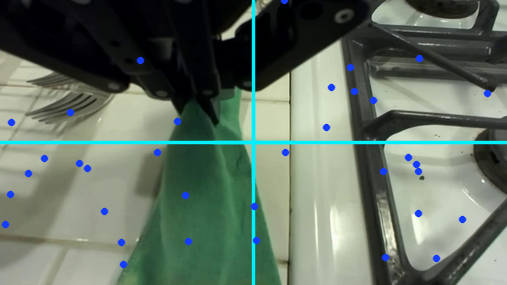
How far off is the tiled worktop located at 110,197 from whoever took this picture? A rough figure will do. 17 centimeters
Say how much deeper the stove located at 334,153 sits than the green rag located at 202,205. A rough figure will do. 6 centimeters
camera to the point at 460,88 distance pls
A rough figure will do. 28 centimeters
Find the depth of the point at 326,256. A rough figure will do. 16 centimeters
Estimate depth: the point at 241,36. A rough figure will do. 12 centimeters
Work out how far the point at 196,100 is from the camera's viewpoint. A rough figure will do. 14 centimeters
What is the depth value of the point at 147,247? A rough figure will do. 15 centimeters
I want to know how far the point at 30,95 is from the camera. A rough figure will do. 22 centimeters
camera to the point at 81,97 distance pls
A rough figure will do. 21 centimeters
